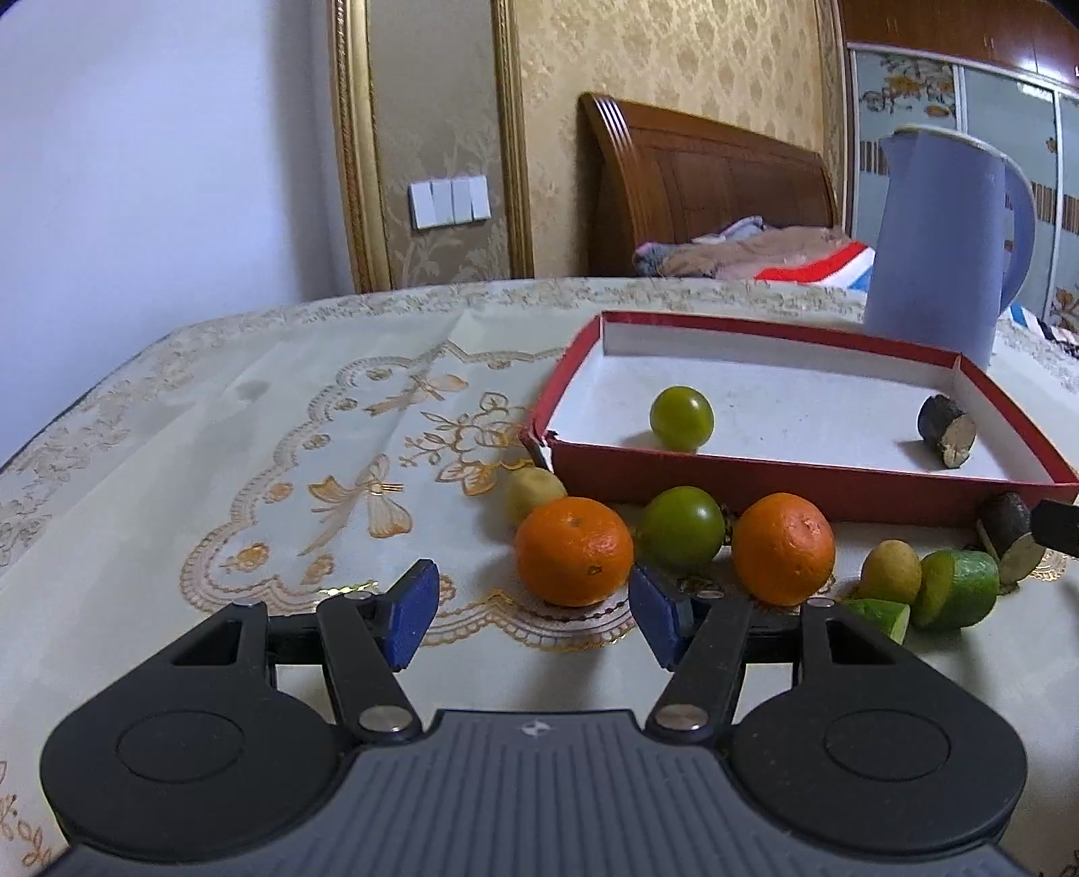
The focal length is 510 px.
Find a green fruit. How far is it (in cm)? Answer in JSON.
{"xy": [682, 417], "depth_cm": 25.2}
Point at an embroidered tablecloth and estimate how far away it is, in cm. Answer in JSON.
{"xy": [270, 439], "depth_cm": 30.4}
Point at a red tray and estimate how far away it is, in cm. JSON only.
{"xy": [742, 476], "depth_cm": 20.0}
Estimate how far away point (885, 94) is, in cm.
209.4
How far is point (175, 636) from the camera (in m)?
0.17
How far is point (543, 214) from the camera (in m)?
1.09
